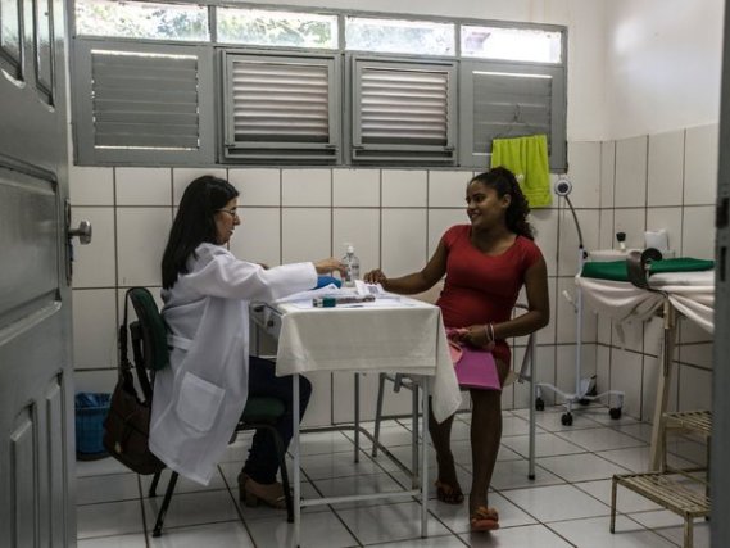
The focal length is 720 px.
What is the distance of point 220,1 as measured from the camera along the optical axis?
3322 millimetres

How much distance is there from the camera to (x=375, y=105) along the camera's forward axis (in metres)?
3.59

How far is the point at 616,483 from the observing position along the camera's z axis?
7.84 feet

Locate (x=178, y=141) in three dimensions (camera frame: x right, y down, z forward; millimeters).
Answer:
(-862, -612, 3319)

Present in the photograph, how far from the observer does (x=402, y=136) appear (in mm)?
3628

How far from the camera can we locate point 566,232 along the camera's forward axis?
391 centimetres

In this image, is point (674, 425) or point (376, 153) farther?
point (376, 153)

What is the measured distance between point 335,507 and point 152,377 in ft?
2.66

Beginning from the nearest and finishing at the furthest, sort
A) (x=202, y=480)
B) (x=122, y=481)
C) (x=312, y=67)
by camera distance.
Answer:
(x=202, y=480), (x=122, y=481), (x=312, y=67)

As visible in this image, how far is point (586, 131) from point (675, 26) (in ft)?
2.22

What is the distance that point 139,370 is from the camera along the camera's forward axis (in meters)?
2.47

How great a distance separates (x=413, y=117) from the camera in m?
3.66

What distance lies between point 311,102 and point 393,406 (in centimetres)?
158

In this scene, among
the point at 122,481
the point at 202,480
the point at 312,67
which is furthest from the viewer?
the point at 312,67

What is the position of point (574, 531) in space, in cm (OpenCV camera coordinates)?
(70, 86, 241)

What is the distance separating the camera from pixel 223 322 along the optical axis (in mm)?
2396

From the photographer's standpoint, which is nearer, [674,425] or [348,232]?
[674,425]

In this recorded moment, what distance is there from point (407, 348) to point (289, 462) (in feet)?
3.23

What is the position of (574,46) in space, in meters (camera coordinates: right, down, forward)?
(1.12, -1.22, 3.90)

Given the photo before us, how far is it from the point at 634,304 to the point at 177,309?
172cm

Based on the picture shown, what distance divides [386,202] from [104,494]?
1846mm

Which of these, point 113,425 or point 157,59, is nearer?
point 113,425

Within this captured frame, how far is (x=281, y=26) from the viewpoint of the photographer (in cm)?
346
